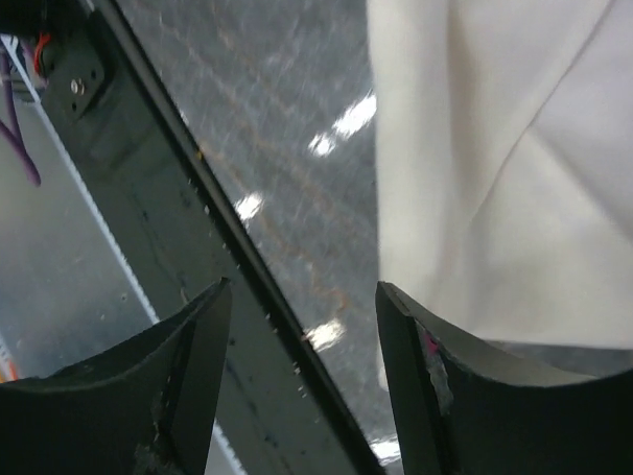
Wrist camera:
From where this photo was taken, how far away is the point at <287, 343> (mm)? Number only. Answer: 296
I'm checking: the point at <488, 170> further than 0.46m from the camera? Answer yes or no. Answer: no
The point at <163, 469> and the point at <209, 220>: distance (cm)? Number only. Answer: 23.6
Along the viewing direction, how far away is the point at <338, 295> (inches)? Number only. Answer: 10.3
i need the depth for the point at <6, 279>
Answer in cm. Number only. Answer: 50.1
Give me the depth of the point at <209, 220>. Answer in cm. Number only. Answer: 30.3
